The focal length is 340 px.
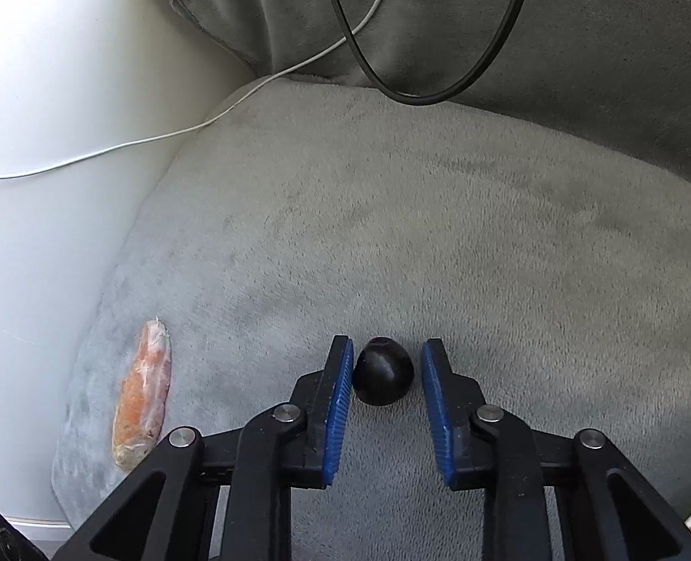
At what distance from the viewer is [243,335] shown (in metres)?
0.16

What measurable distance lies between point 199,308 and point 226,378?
0.152ft

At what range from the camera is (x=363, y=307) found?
5.52 inches

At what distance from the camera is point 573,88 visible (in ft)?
0.38

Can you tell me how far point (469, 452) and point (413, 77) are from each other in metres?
0.19

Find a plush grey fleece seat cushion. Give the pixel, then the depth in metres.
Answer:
(493, 243), 0.124 metres

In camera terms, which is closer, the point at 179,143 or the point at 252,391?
the point at 252,391

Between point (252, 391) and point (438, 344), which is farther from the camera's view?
point (252, 391)

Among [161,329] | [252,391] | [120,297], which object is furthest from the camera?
[120,297]

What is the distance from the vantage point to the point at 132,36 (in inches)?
7.11

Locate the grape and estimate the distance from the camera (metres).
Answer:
[384,371], 0.111 metres

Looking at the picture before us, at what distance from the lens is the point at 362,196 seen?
158 millimetres

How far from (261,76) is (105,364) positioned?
0.899 feet

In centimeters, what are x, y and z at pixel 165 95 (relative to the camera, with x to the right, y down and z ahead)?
(-15.7, -15.2, 23.1)

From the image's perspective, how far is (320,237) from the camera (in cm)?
16.1

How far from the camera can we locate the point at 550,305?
0.11m

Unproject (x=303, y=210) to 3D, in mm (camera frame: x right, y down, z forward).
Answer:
(-21, -35, 171)

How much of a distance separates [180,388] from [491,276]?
0.17m

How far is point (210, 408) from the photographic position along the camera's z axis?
15.7cm
